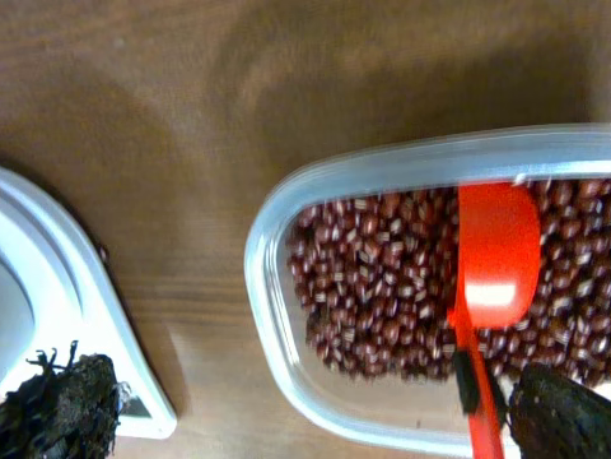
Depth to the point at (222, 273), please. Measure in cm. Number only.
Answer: 25.5
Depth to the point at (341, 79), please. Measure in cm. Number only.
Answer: 18.9
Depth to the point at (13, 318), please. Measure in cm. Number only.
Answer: 24.3
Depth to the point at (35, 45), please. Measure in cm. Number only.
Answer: 23.1
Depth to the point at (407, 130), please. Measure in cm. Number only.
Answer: 18.8
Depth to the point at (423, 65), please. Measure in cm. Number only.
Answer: 17.6
